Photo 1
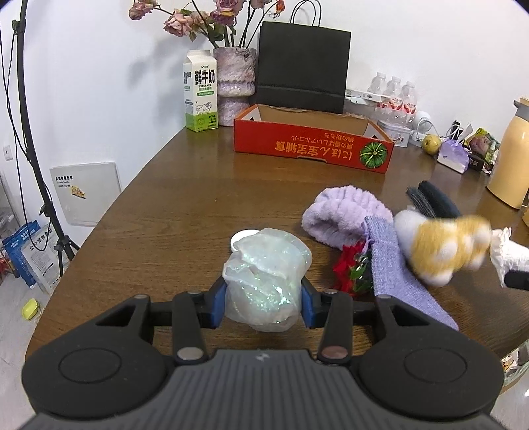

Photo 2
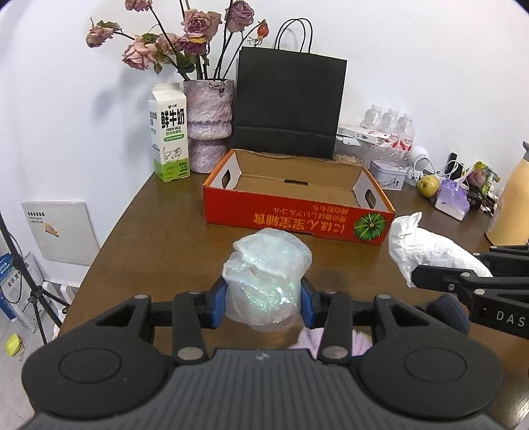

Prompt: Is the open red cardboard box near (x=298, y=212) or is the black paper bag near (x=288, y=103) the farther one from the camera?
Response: the black paper bag

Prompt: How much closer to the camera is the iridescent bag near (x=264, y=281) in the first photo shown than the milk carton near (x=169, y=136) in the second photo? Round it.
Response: 15 inches

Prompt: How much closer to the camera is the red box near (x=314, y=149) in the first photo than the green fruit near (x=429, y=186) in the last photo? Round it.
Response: 5 inches

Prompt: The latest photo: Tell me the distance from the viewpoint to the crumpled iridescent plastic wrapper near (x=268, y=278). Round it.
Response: 5 inches

